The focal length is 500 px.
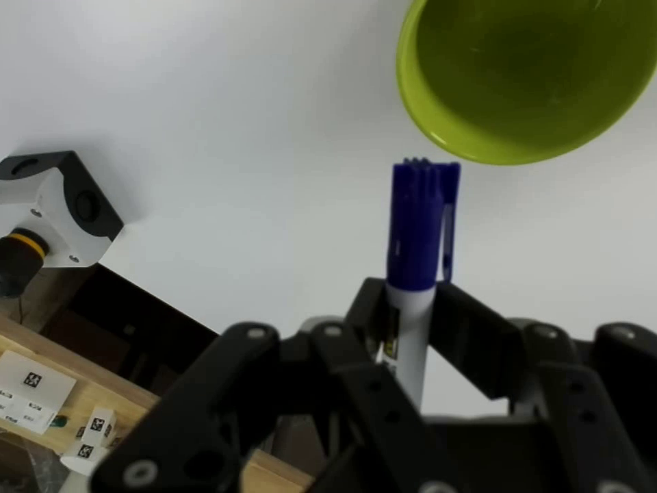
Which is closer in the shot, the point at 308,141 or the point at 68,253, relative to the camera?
the point at 308,141

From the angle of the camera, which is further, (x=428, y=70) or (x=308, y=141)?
(x=308, y=141)

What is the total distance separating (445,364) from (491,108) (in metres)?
0.138

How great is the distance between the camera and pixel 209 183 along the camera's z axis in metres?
0.385

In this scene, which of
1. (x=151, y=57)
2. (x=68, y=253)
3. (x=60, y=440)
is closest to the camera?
(x=151, y=57)

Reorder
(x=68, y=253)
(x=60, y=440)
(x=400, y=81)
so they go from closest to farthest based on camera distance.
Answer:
(x=400, y=81) → (x=68, y=253) → (x=60, y=440)

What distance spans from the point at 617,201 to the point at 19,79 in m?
0.411

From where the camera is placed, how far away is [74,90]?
0.348 metres

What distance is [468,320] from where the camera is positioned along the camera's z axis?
0.441 feet

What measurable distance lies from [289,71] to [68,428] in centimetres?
105.2

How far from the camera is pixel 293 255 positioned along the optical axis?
1.393 feet

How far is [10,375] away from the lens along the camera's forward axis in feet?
2.677

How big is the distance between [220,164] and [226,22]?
4.24 inches

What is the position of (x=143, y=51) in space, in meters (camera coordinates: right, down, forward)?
(-0.117, -0.123, 0.314)

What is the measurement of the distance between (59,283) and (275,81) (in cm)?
168.5

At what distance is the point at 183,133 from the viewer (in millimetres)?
355

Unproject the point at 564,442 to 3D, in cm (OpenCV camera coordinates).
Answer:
(3.7, 3.1, 7.9)

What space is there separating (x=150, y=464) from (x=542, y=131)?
0.195 m

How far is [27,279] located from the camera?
0.370 meters

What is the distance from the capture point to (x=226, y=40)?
11.71 inches

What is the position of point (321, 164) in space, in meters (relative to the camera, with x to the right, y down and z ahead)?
(-0.005, -0.057, 0.349)

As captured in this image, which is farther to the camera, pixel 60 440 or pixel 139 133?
pixel 60 440

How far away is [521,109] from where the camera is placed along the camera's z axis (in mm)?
229
